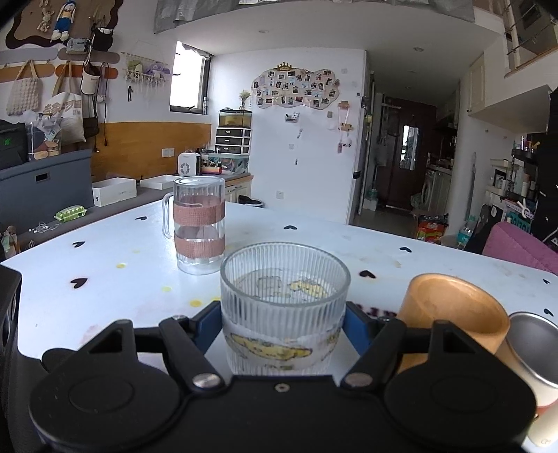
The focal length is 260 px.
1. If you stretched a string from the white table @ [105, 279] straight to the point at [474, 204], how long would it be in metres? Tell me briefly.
Somewhere around 2.43 metres.
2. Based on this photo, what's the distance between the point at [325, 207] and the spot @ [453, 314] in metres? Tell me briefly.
It comes to 2.37 metres.
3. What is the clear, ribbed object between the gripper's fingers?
It is a clear ribbed plastic or glass cup.
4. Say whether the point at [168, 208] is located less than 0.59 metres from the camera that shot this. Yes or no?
yes
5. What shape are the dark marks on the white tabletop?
heart-shaped
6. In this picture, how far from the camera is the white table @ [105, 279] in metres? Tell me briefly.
0.29 metres or so.
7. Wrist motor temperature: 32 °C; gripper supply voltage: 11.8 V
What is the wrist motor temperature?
The wrist motor temperature is 32 °C.
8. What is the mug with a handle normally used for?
holding drinks
